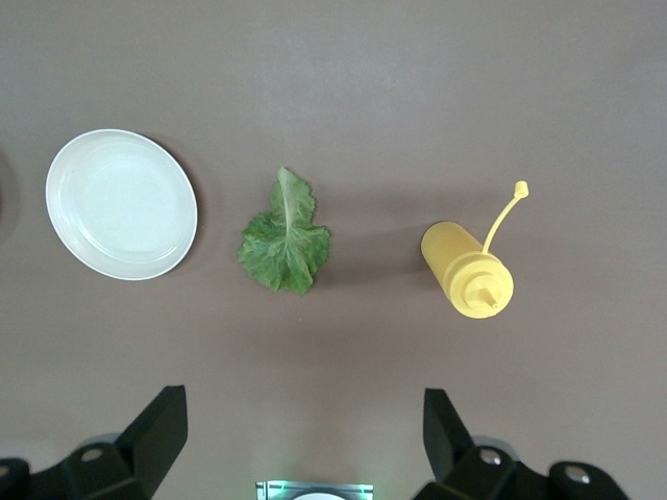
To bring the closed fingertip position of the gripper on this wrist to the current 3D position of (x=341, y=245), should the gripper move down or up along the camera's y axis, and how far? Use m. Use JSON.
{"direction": "up", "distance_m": 0.068}

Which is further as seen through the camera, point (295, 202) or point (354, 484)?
point (354, 484)

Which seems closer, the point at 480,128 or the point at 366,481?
the point at 480,128

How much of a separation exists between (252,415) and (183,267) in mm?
257

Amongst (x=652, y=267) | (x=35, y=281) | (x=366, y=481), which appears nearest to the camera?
(x=652, y=267)

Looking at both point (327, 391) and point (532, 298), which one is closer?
point (532, 298)

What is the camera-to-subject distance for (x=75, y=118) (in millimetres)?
513

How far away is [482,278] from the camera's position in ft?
1.006

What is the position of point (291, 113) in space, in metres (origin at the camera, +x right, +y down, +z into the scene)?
(-0.056, -0.174, 0.504)

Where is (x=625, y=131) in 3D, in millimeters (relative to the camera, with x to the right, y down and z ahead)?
(358, -148, 494)

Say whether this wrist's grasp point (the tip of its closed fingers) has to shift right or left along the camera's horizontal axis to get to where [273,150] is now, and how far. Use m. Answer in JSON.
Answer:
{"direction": "left", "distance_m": 0.070}

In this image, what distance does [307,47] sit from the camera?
1.579 feet

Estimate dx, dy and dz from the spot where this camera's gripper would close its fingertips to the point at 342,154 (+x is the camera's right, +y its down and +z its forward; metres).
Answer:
(0.019, -0.184, 0.352)

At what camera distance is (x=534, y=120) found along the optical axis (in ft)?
1.623

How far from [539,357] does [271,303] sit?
0.397m

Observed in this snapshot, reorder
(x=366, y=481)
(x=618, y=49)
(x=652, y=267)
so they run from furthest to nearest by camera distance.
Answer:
(x=366, y=481)
(x=652, y=267)
(x=618, y=49)

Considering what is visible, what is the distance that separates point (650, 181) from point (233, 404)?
660mm

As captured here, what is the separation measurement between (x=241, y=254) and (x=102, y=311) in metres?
0.234

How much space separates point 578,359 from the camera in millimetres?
584

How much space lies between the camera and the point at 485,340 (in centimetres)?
58.0

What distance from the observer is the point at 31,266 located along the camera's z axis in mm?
572

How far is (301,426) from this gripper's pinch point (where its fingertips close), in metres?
0.518

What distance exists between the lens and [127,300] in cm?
58.2

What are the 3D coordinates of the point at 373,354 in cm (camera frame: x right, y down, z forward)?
(5.5, 15.2, 59.4)

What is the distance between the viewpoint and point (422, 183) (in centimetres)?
52.2

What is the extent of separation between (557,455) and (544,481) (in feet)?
2.175

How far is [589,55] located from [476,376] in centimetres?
44.5
